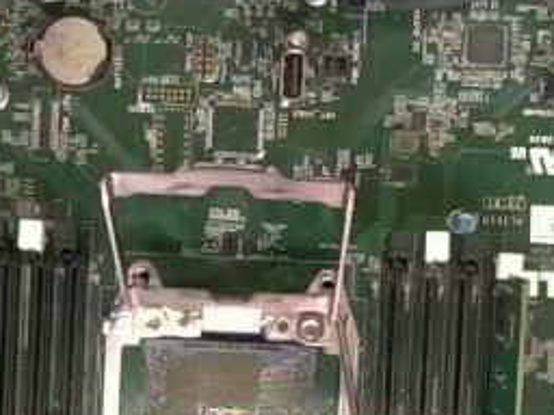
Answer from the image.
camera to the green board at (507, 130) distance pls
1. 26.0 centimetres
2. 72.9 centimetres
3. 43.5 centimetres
1. 26.0 centimetres
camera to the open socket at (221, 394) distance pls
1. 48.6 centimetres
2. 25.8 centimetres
2. 25.8 centimetres
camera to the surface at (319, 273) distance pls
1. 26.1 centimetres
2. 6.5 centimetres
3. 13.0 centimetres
1. 26.1 centimetres
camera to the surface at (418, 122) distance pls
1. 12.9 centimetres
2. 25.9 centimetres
2. 25.9 centimetres
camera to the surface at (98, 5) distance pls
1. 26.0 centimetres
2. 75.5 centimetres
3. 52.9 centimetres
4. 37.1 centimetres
1. 26.0 centimetres
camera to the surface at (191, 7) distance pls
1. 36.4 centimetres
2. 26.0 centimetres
2. 26.0 centimetres
